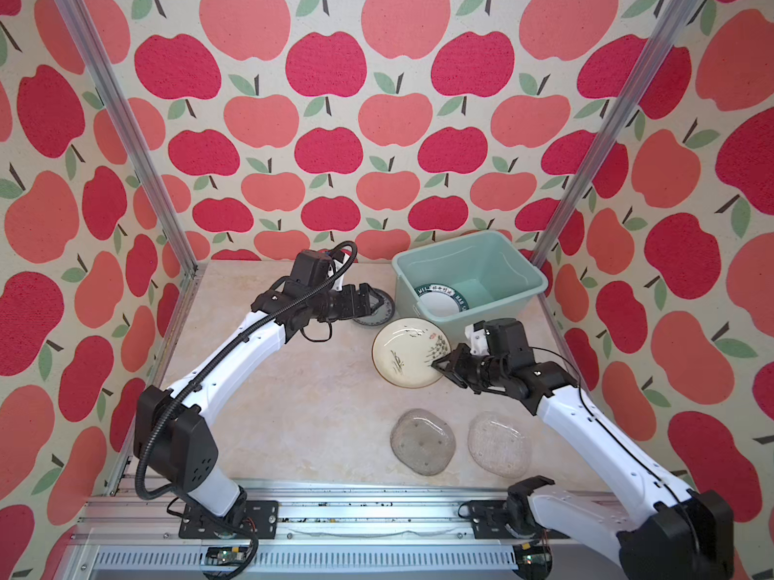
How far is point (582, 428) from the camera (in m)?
0.49
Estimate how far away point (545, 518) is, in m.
0.62
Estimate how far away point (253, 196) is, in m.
1.07
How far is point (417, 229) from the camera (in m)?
1.17
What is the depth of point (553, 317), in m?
1.16
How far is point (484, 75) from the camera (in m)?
0.84
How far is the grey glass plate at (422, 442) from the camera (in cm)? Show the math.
Real span ~ 14.6 cm
Edges: (401, 463), (444, 421)
Span in pixels = sqrt((444 - 401)**2 + (463 - 421)**2) = 60 px
Focal length ~ 360 px
Distance from the camera = focal length * real span / span in pixels = 360 * 14.6 / 60 = 87.6 cm
